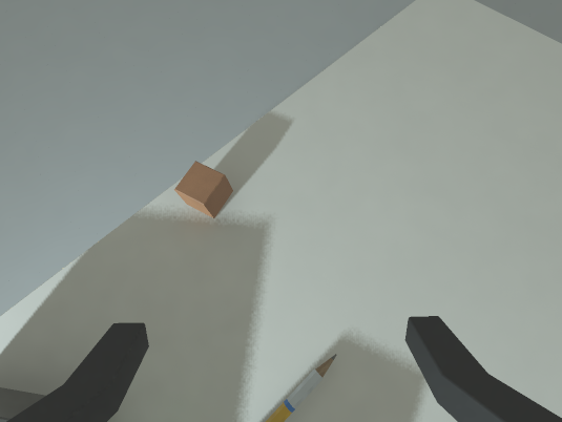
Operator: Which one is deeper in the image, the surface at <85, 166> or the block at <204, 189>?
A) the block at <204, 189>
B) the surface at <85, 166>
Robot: B
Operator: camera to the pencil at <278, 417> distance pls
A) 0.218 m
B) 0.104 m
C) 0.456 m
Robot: A
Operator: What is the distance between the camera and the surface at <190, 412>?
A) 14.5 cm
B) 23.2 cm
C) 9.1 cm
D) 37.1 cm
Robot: B
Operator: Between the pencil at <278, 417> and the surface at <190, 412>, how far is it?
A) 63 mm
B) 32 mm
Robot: A
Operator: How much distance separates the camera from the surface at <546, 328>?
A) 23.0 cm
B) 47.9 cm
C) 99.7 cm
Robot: A
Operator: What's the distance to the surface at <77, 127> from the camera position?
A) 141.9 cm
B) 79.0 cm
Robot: A
